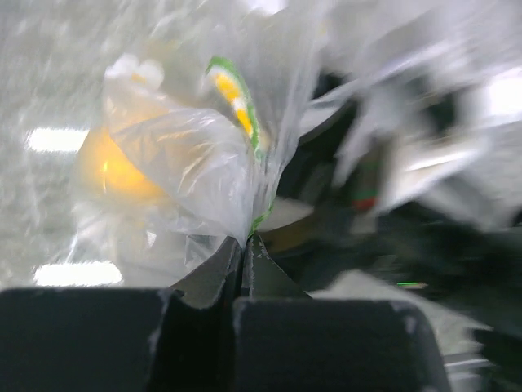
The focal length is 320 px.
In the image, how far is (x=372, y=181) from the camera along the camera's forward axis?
150 millimetres

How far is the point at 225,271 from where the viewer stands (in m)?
0.097

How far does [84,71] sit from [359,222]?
26.8 centimetres

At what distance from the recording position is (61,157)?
0.905 feet

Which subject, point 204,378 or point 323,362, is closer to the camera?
point 323,362

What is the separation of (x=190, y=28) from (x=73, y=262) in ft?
0.791

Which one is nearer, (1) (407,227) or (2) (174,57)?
(1) (407,227)

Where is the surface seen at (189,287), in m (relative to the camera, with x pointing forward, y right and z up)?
(0.082, -0.018, -0.023)

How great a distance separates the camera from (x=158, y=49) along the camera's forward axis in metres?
0.291

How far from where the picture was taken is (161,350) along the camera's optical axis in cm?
3.6

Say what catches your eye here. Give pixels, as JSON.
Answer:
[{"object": "plastic bag", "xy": [188, 155]}]

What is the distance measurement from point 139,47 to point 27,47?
9.0cm

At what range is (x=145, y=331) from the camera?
33 mm

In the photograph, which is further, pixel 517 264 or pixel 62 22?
pixel 62 22

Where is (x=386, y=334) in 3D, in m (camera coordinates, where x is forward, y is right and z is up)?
(0.033, 0.013, -0.014)

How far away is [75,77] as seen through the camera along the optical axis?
27.6 centimetres

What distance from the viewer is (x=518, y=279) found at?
13.7 centimetres

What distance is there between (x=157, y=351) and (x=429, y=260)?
0.164m
